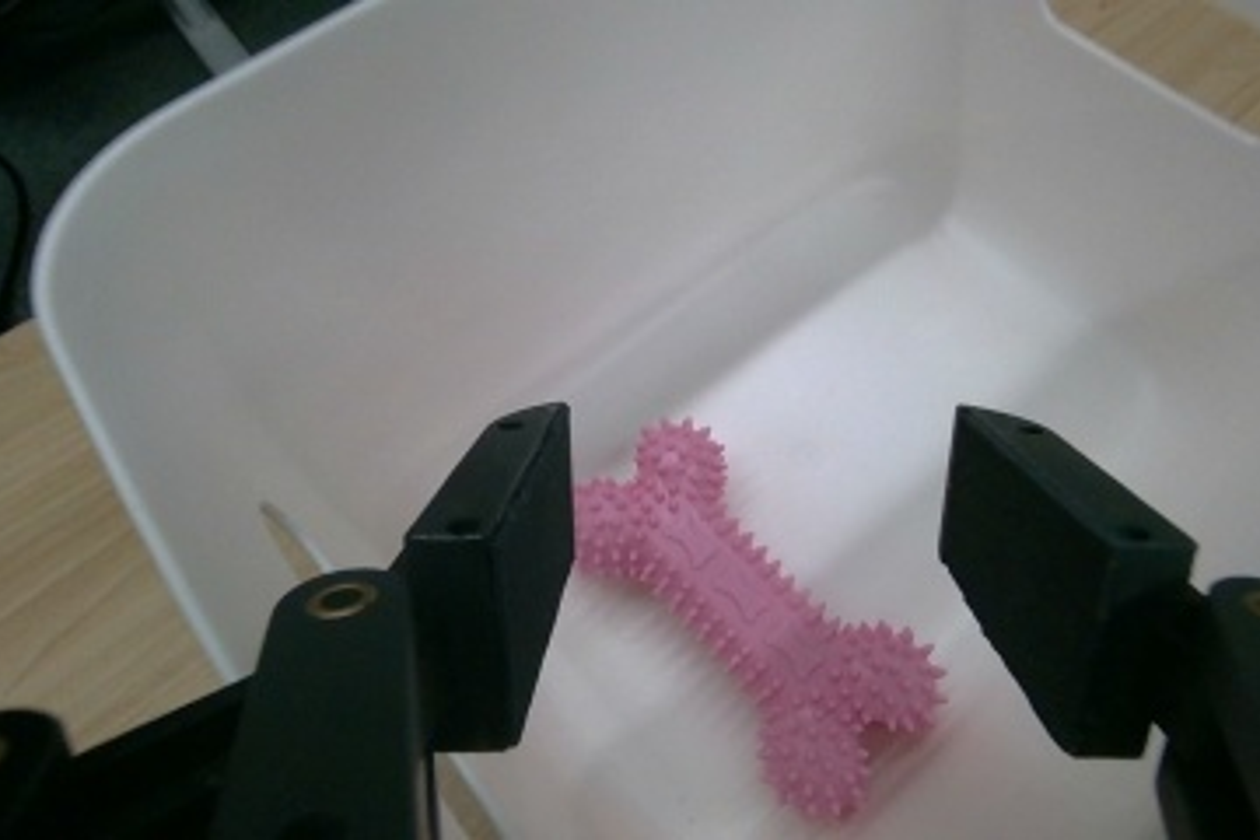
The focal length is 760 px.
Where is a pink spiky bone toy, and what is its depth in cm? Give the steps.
Position in the image: (757, 607)
Opposite edges: (600, 477), (882, 750)
Apparent span = √((882 - 600)² + (750 - 477)²) = 392 px
True span ≈ 11.4 cm
Distance = focal length · true span / apparent span = 760 · 11.4 / 392 = 22.1 cm
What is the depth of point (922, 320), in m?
0.284
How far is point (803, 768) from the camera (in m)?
0.199
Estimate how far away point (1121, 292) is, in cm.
26.4
